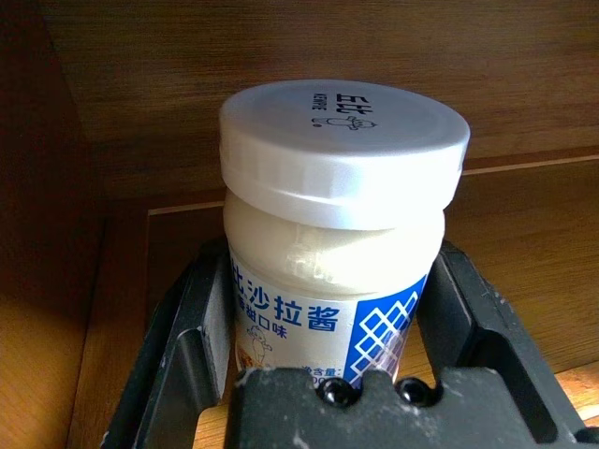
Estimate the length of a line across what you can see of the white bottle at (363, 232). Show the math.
True span ≈ 4.5 cm
Opposite edges: (226, 232), (443, 232)
Span in pixels = 443 - 226 = 217 px
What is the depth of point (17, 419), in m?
0.09
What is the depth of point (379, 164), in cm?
5.8
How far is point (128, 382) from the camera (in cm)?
6.3
